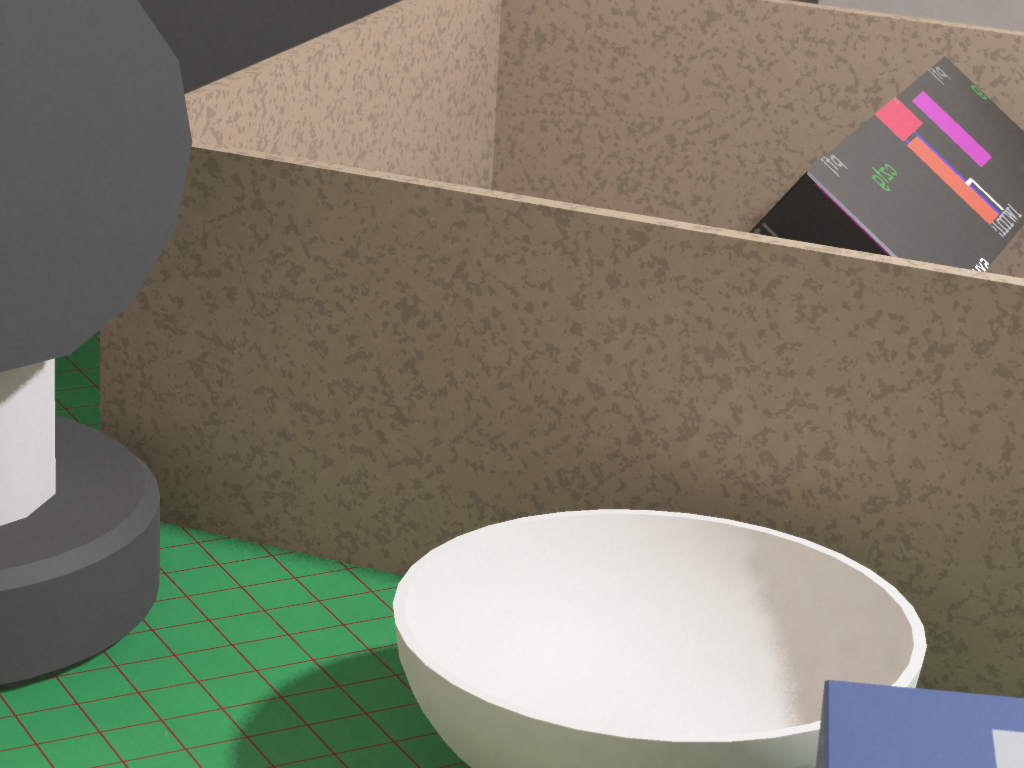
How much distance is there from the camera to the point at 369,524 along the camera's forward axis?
78.3 cm

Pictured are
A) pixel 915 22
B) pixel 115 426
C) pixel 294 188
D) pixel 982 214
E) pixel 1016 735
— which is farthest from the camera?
pixel 915 22

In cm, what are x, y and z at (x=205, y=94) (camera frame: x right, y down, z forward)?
(-9.5, -9.0, 82.3)

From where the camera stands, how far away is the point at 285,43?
128.9 cm

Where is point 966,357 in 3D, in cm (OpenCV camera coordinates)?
(11.9, -0.7, 69.6)

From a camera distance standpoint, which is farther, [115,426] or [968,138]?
[968,138]

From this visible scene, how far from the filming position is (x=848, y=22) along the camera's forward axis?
986mm

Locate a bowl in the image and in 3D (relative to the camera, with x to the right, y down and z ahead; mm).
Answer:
(642, 641), at (35, 70, 717)

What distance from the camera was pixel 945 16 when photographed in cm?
336.7

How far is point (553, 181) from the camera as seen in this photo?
1052mm

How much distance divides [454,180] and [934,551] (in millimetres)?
359

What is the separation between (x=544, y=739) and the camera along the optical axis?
0.607 meters

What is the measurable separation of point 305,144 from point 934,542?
28.4 centimetres

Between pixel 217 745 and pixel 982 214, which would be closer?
pixel 217 745

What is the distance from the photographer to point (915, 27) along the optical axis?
0.977 meters

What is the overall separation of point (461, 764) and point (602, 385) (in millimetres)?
121

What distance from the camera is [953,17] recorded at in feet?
11.037
